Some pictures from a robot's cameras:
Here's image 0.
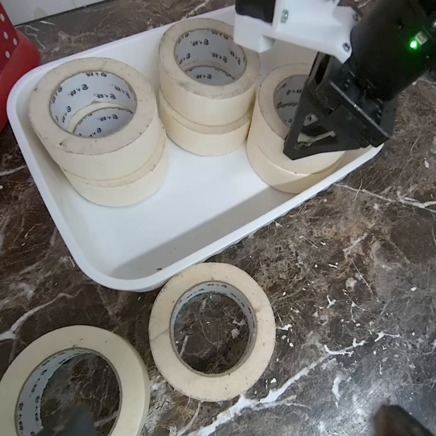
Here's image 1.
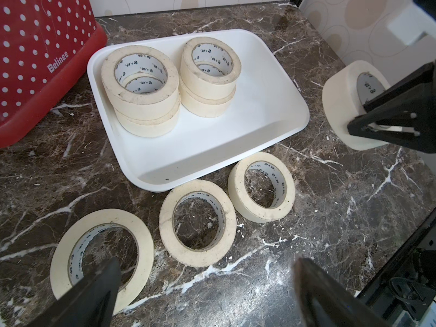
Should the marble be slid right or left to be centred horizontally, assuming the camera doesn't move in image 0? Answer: left
